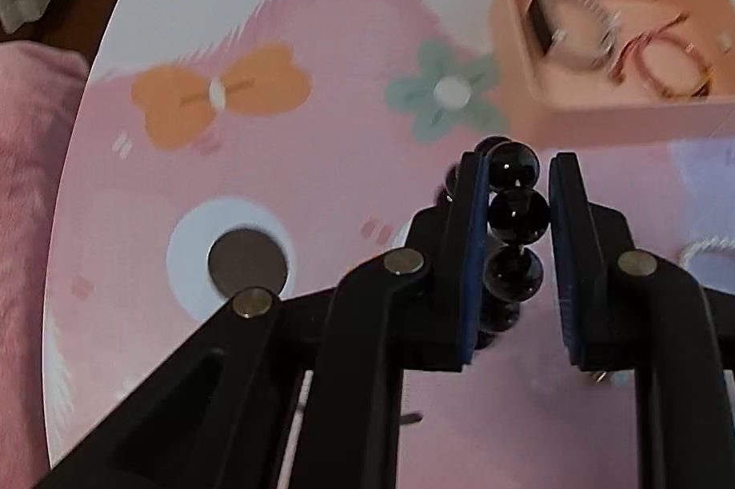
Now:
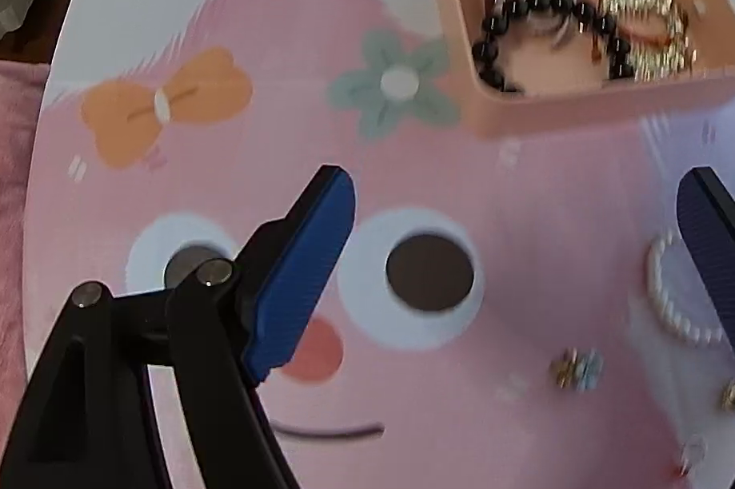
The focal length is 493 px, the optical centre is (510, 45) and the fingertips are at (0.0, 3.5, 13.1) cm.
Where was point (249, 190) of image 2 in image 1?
[303, 180]
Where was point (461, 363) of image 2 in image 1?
[501, 354]
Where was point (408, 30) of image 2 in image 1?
[461, 45]
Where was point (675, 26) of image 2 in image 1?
[702, 58]
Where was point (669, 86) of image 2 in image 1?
[696, 109]
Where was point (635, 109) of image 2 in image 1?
[666, 130]
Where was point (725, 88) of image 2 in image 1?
out of view
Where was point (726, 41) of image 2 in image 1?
out of view
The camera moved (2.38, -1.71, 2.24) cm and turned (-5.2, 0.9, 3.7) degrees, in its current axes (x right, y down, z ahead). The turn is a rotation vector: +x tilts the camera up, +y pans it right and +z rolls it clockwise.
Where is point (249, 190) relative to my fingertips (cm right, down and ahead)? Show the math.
Same point in image 1: (303, 180)
Lens distortion: too large to triangulate
Depth: about 21.2 cm
Right of the camera: about -12.9 cm
Down from the camera: about 7.2 cm
Offset = (right, down, depth) - fingertips = (-12.9, 7.2, 21.2) - (0.0, 3.5, 13.1) = (-12.9, 3.7, 8.1) cm
Between the fingers? no
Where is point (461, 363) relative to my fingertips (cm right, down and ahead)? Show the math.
Same point in image 1: (501, 354)
Lens distortion: too large to triangulate
Depth: about 18.9 cm
Right of the camera: about -2.2 cm
Down from the camera: about 14.4 cm
Offset = (right, down, depth) - fingertips = (-2.2, 14.4, 18.9) - (0.0, 3.5, 13.1) = (-2.2, 10.9, 5.8) cm
Between the fingers? no
